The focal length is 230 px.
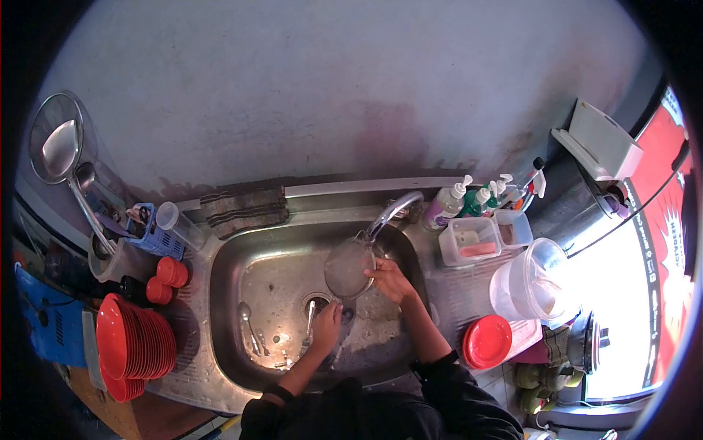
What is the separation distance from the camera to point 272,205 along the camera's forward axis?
0.500m

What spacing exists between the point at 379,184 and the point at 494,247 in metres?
0.336

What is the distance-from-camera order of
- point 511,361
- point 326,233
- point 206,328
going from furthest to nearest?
point 511,361 → point 326,233 → point 206,328

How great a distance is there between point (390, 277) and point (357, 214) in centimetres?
23.6

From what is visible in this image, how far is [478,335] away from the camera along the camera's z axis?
0.465 metres

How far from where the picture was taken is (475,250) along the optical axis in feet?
1.602

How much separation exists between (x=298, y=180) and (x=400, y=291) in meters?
0.416

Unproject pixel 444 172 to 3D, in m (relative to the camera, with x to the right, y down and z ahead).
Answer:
(0.299, -0.178, 0.700)

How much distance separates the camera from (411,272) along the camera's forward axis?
61.4 centimetres

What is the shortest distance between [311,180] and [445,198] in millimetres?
376

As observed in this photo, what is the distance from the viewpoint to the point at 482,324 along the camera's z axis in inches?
18.57

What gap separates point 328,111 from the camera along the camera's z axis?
17.04 inches

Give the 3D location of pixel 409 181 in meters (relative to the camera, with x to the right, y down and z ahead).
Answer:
(0.137, -0.109, 0.553)

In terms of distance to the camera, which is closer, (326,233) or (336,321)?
(336,321)

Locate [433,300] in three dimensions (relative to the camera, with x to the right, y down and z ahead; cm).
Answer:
(19.8, 19.0, 52.7)

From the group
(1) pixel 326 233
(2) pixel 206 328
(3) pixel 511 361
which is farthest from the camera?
(3) pixel 511 361

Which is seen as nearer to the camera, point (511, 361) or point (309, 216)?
point (309, 216)

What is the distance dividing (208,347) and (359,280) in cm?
41.7

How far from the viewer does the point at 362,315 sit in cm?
62.8

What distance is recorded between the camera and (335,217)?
59.6 centimetres

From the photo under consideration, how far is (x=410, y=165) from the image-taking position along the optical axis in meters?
0.658

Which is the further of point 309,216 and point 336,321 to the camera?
point 309,216

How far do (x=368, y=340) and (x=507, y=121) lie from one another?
30.28 inches
